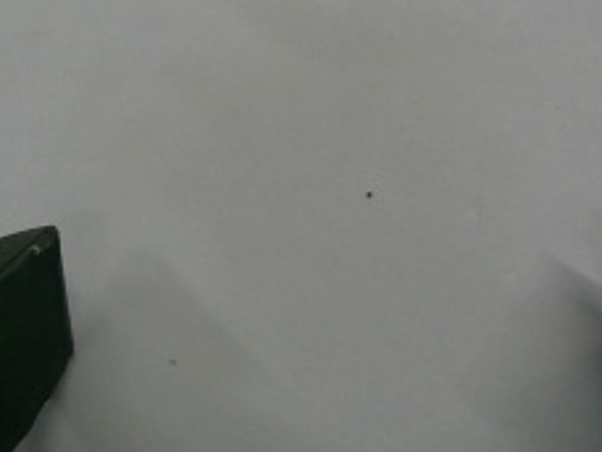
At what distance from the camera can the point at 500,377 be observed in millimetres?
96

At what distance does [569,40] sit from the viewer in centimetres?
12.6

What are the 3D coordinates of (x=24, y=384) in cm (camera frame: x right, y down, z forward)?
(-3.6, 2.1, 7.4)

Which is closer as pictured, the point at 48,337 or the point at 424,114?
the point at 48,337

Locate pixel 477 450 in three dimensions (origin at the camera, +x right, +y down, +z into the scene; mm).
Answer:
(28, 35, 91)

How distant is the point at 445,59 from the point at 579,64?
2.9 centimetres

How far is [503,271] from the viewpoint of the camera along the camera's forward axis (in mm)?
104

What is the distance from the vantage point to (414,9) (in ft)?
0.43

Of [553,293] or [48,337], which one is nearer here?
[48,337]

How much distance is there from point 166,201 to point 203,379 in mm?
35

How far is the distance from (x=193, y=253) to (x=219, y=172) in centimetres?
1.8

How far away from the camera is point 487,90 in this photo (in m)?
0.12

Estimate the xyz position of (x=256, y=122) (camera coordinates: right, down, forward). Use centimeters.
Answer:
(-0.9, -2.1, 11.7)

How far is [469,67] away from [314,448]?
0.08 meters

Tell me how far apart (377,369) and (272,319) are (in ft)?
0.07

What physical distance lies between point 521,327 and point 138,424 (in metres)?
0.07

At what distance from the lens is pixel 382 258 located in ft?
0.34

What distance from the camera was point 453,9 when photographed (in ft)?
0.43

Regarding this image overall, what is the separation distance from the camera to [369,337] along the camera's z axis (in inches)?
3.88

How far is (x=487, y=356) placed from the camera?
0.320 feet

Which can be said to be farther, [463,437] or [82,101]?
[82,101]
